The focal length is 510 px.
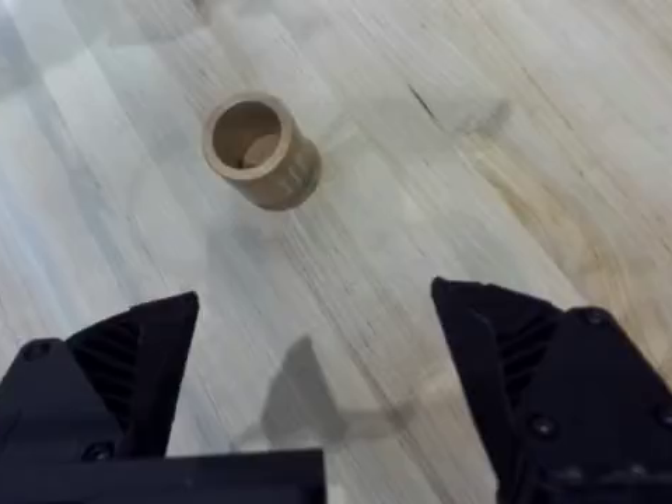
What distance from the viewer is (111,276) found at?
365 mm

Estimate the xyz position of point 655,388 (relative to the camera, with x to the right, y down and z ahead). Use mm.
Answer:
(70, 30, 116)

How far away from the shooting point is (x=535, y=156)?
33.2 cm

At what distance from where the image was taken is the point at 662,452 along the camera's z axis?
0.102 meters

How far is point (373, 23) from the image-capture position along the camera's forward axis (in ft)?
1.210

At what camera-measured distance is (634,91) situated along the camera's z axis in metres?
0.330

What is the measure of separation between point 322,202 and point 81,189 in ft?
0.620

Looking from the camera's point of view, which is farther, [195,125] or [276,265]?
[195,125]

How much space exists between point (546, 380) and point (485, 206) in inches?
8.83

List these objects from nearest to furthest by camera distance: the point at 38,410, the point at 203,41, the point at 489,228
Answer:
the point at 38,410
the point at 489,228
the point at 203,41

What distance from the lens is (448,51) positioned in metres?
0.356

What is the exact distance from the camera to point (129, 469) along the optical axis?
0.320 feet

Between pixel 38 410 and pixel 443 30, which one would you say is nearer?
pixel 38 410

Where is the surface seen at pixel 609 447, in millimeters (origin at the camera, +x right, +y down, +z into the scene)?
(54, 38, 104)

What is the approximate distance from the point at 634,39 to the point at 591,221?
0.410 feet

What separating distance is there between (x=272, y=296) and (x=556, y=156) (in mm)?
204

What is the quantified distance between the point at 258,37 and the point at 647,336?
0.328 m

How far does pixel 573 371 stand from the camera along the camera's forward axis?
0.122 m

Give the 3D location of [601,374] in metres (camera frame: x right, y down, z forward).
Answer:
(0.060, 0.028, 0.120)

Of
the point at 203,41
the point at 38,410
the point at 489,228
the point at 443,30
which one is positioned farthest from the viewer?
the point at 203,41

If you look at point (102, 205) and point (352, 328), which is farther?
point (102, 205)

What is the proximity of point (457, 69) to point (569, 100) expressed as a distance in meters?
0.074

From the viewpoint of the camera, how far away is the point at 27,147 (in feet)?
1.306
